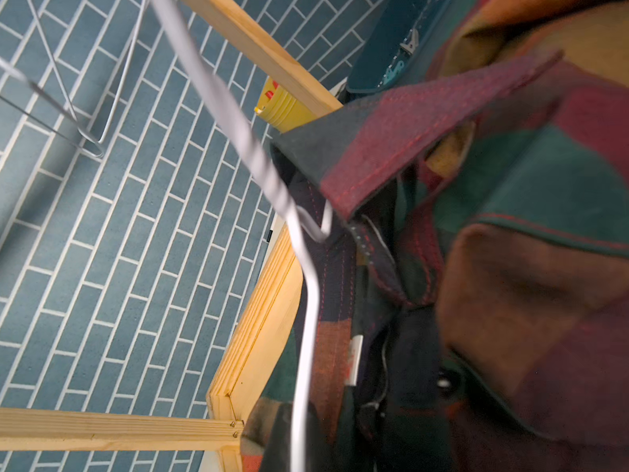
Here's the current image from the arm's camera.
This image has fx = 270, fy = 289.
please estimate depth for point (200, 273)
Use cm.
60.3 centimetres
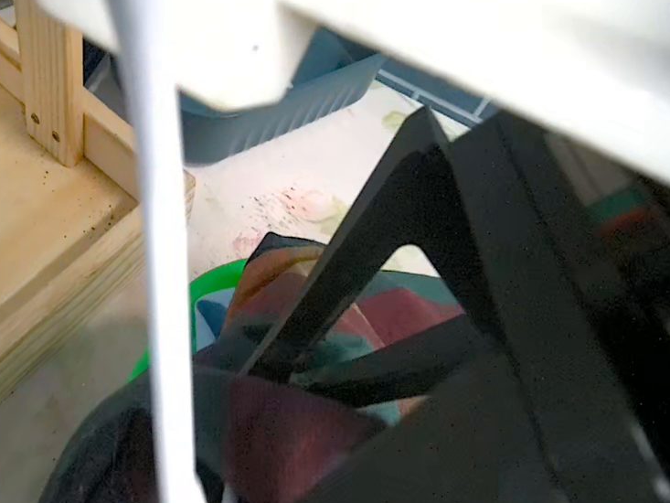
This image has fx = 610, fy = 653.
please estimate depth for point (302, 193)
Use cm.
51.7 centimetres
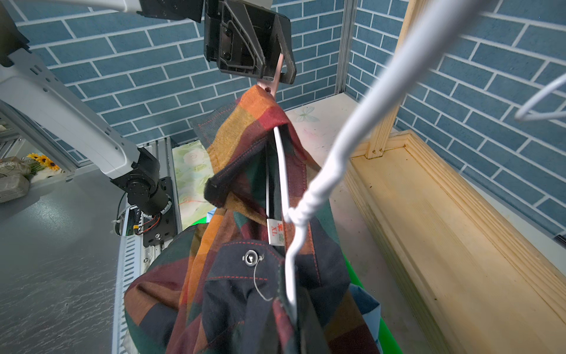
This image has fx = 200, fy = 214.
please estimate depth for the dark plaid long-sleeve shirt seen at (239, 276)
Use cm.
15.4 centimetres
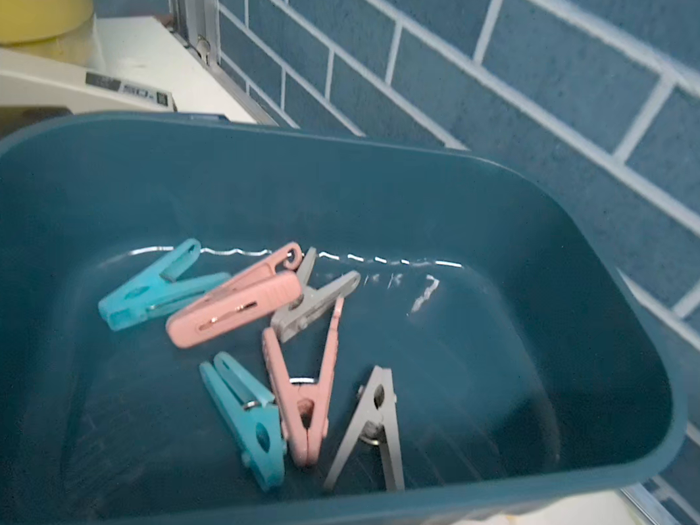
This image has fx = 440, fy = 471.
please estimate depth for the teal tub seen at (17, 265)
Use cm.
16.3 centimetres
